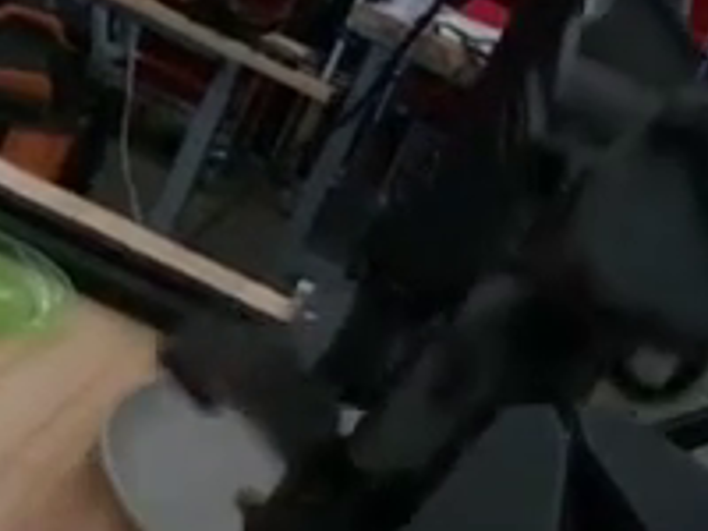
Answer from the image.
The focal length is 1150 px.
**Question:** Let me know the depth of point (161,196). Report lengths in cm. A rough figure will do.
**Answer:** 339

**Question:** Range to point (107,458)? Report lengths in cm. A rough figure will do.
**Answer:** 57

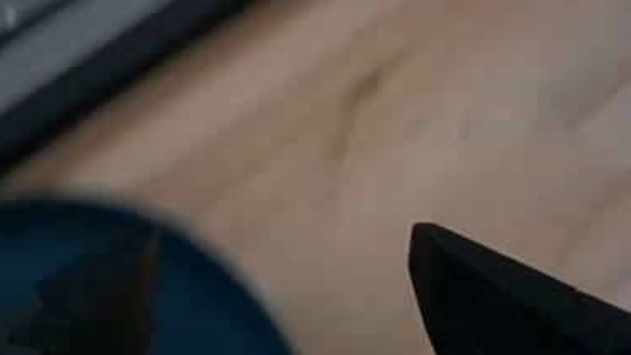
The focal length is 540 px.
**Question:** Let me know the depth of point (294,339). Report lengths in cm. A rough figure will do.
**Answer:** 18

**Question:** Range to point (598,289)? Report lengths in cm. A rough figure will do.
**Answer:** 19

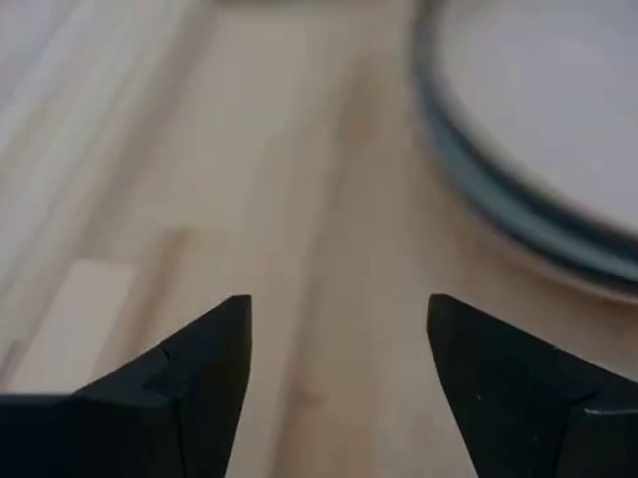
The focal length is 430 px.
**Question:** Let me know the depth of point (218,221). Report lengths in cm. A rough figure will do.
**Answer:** 23

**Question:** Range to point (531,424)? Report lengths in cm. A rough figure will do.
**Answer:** 7

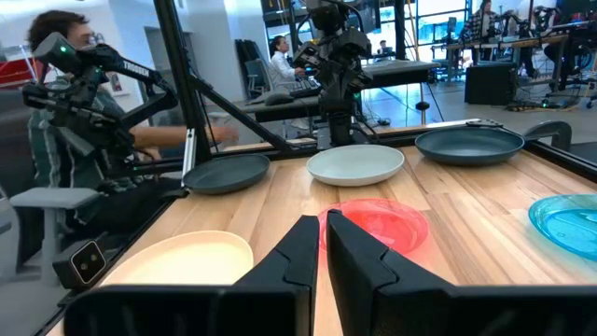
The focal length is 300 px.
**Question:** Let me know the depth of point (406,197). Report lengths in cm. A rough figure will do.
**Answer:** 50

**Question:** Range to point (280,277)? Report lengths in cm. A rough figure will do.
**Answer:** 6

